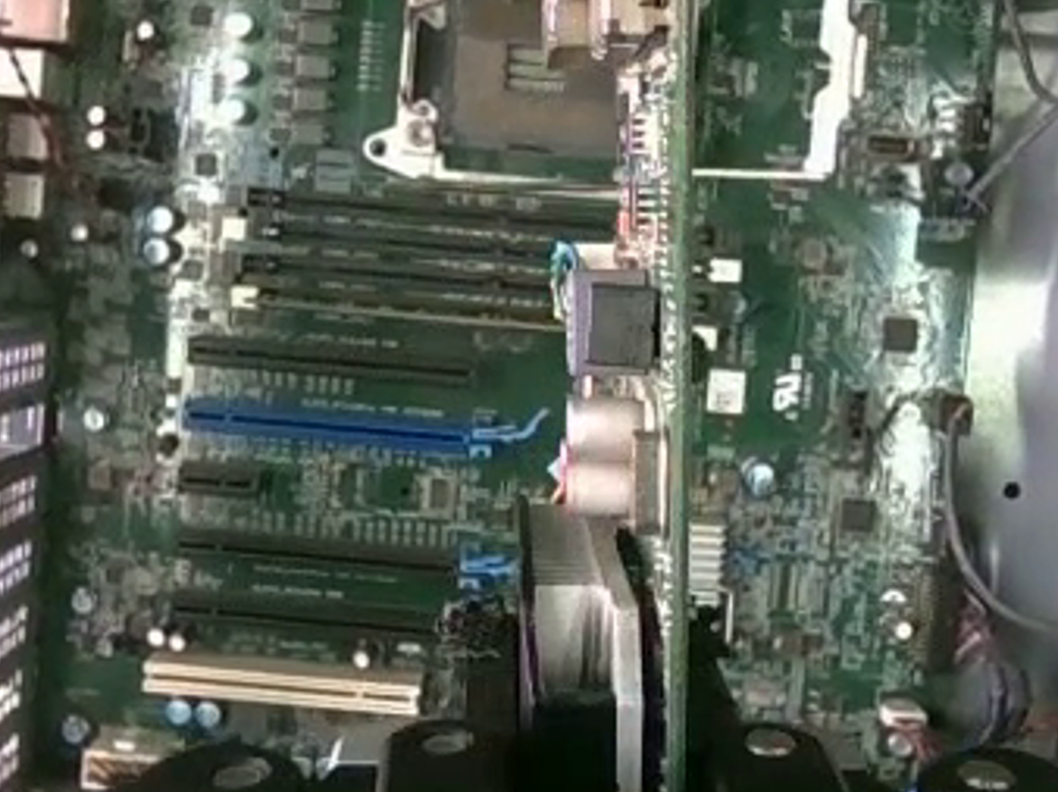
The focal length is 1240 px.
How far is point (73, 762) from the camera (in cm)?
39.2
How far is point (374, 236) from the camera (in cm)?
38.5
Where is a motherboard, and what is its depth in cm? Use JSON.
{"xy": [352, 220], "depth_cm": 38.5}
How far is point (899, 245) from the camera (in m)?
0.387
